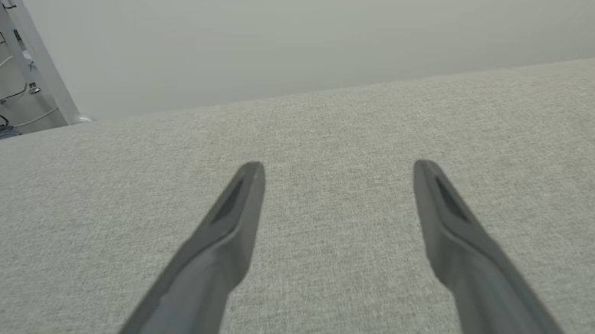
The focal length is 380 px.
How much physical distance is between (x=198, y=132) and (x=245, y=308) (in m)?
0.174

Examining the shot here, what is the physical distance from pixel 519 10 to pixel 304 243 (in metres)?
0.551

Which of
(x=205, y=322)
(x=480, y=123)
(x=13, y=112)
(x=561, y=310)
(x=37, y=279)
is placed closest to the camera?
(x=205, y=322)

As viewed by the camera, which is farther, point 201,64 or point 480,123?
point 201,64

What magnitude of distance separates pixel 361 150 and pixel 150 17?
42.8 centimetres

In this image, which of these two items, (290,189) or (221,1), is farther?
(221,1)

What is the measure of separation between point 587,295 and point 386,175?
115mm

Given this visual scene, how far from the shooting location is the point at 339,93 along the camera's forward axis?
346 millimetres

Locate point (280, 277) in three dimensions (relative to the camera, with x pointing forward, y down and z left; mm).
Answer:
(181, 53, 8)

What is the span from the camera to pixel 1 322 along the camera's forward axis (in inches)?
7.37

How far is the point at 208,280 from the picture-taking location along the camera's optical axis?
73mm

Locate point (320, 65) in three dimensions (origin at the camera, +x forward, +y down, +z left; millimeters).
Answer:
(582, -162, -38)

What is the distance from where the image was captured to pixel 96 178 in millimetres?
272

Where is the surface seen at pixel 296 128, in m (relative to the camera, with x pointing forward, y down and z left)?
(0.290, -0.031, 0.000)

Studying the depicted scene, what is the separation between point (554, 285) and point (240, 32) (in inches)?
19.87

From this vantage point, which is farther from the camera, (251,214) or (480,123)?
(480,123)

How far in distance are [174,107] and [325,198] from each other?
18.72 inches

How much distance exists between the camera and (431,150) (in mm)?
241

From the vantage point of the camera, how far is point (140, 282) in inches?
7.58

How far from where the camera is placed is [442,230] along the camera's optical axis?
3.12 inches

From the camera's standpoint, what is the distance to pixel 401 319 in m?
0.156

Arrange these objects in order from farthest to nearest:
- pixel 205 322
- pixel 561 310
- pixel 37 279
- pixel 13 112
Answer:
pixel 13 112 → pixel 37 279 → pixel 561 310 → pixel 205 322

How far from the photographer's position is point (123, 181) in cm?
26.3
